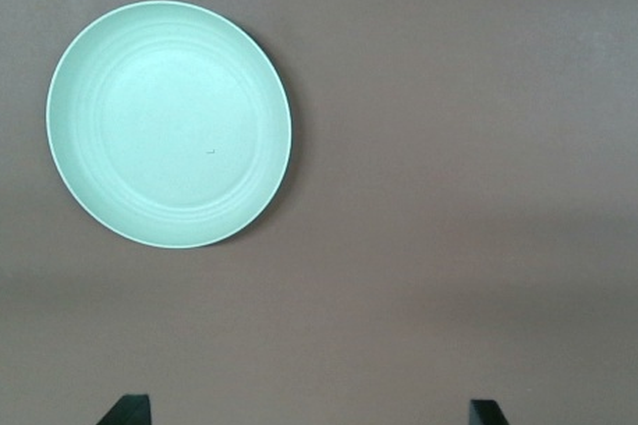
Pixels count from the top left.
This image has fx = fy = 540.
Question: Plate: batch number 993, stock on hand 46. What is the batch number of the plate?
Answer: The plate's batch number is 993.

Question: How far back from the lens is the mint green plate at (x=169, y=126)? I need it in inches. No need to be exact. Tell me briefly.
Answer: Maybe 20in.

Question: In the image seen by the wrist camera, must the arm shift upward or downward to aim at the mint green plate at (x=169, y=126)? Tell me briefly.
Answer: Up, in its own frame.

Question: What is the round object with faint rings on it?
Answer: It is a plate.

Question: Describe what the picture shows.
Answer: A pale mint green plate sits at the upper left of a plain greyish-brown surface, with two dark gripper tips showing at the bottom edge.

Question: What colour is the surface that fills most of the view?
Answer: Greyish brown

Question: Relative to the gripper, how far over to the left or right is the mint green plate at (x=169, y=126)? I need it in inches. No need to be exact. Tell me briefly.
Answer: Maybe 6in left.

